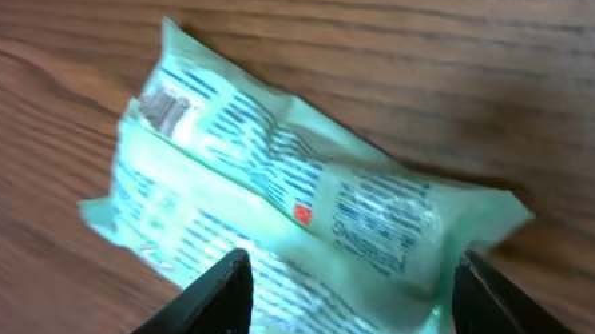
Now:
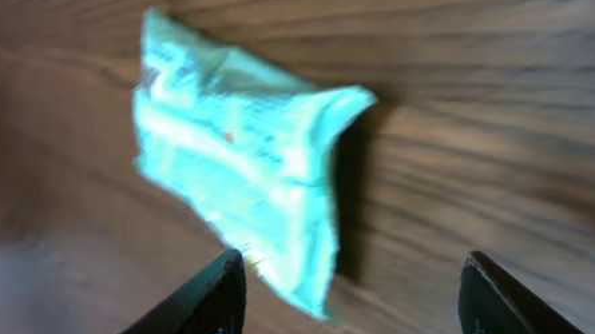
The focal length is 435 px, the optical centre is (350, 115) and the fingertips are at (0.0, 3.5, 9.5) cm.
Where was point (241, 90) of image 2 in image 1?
[337, 161]
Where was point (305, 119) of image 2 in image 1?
[445, 221]
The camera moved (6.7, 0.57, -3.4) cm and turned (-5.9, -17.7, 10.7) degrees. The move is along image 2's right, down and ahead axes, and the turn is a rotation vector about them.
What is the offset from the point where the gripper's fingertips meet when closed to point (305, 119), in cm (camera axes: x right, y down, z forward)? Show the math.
In image 1: (445, 221)
Lens distortion: small
Corrected for the turn = (445, 221) rotated by (5.9, 17.7, -10.7) degrees = (614, 150)
Shift in x = 614 - 305 = 309 px
Pixels from centre = 614 - 350 = 264 px
Depth = (focal length · move right - pixels from centre · move ahead) / shift = (435 · 6.7 - 264 · (-3.4)) / 309 = (2914.5 - (-897.6)) / 309 = 3812.1 / 309 = 12.3 cm
Right of the camera = (x - centre x) · depth / focal length = (305 - 350) · 12.3 / 435 = -1.3 cm
Down from the camera = (y - centre y) · depth / focal length = (119 - 115) · 12.3 / 435 = 0.1 cm
From the fingertips = (right, down, depth) - fingertips = (-1.3, 0.1, 12.3) - (0.0, 3.5, 9.5) = (-1.3, -3.4, 2.8) cm
Would closing now pinch that exact spot? no
